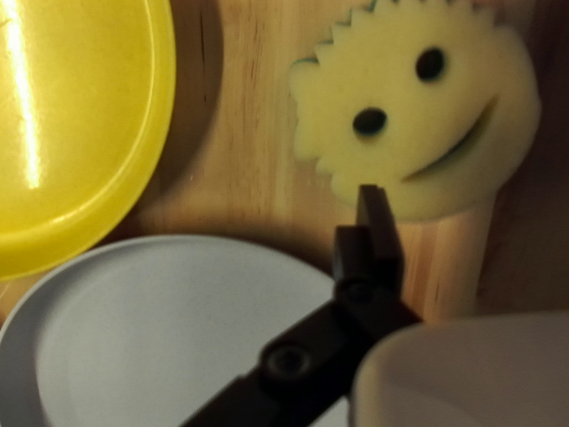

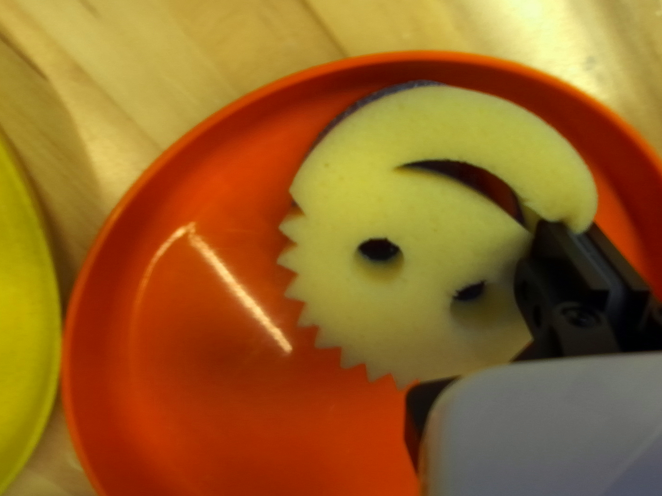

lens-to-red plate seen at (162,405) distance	8.2 inches
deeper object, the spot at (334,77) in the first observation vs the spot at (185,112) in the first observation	The spot at (185,112) in the first observation
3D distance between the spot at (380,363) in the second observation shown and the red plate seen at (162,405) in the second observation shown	3.9 inches
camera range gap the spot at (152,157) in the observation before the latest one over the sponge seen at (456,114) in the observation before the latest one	1.4 inches
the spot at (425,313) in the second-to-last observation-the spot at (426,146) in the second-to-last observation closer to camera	The spot at (426,146) in the second-to-last observation
